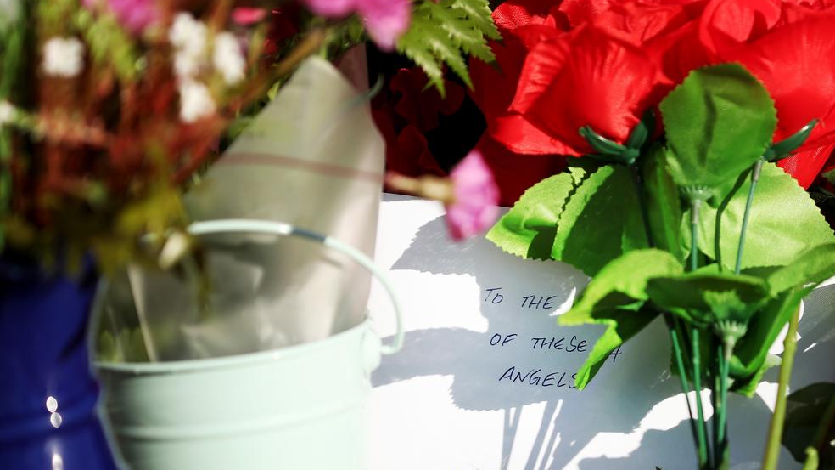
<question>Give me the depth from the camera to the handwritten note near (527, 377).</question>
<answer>618 mm</answer>
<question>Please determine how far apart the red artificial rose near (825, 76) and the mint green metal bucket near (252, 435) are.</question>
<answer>288 mm</answer>
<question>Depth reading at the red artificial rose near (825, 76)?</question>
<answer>528 mm</answer>
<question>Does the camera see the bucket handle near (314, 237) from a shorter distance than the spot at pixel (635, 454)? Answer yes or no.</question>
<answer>yes</answer>
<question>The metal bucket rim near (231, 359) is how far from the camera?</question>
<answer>495 mm</answer>
